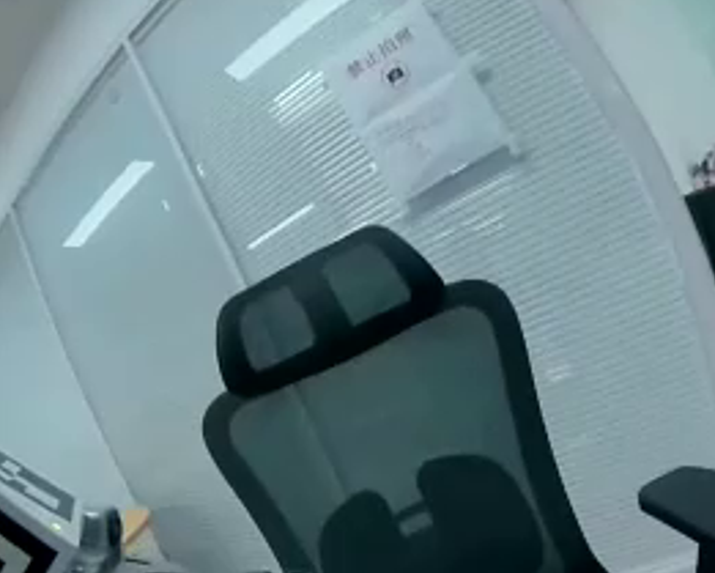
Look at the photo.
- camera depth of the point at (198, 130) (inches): 51
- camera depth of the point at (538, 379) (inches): 40
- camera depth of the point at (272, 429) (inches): 24
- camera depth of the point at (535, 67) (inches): 38
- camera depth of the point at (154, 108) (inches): 53
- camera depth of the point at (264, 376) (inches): 25
